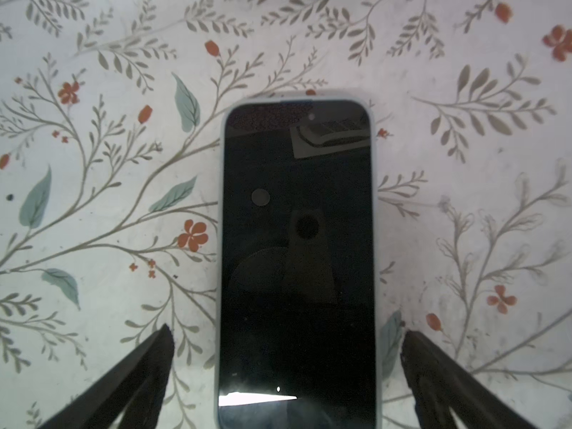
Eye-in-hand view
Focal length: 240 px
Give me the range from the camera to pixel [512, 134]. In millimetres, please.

120

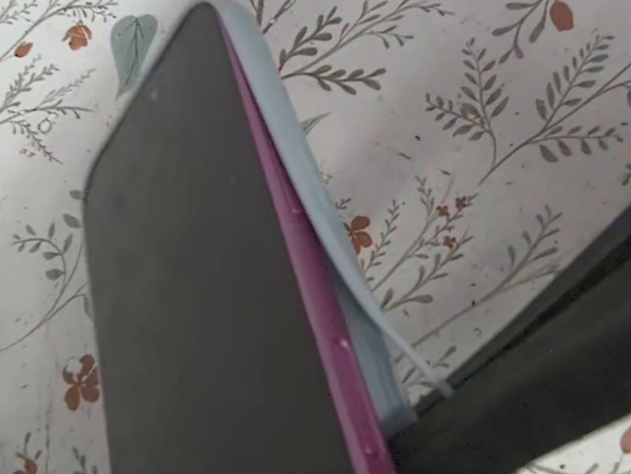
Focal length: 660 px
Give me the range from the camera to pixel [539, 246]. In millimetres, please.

211

